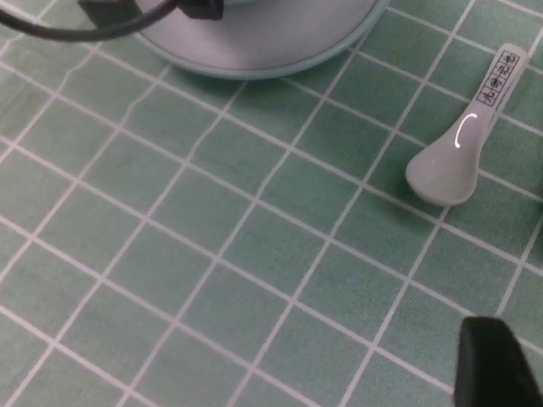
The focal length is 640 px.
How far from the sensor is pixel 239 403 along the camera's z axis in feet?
1.064

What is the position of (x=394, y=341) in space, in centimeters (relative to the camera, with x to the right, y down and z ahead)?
(6.4, 7.1, 32.6)

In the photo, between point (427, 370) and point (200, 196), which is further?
point (200, 196)

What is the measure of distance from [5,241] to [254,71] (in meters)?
0.168

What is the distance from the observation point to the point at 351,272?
0.342 meters

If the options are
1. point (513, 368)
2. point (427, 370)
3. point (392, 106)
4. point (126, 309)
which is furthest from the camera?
point (392, 106)

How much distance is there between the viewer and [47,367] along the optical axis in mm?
342

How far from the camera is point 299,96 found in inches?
15.30

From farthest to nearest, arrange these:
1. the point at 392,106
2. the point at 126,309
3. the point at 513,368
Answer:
the point at 392,106, the point at 126,309, the point at 513,368

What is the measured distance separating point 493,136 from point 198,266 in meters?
0.185

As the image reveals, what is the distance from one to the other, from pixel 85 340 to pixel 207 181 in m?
0.107

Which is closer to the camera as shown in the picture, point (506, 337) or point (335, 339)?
point (506, 337)

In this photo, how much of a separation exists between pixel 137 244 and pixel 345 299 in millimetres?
119

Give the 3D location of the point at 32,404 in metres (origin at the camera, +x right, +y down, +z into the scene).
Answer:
(-0.118, 0.101, 0.336)

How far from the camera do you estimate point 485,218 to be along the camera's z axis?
1.133ft

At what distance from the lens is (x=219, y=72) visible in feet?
1.230

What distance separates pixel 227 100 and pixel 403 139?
0.109 meters

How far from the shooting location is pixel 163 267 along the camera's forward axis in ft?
1.169

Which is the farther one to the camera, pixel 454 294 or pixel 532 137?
pixel 532 137

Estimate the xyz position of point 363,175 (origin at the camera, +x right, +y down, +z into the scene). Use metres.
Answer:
(0.053, -0.016, 0.364)

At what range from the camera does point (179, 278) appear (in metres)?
0.353

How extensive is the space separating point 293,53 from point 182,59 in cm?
6.5

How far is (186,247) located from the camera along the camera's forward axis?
0.359m
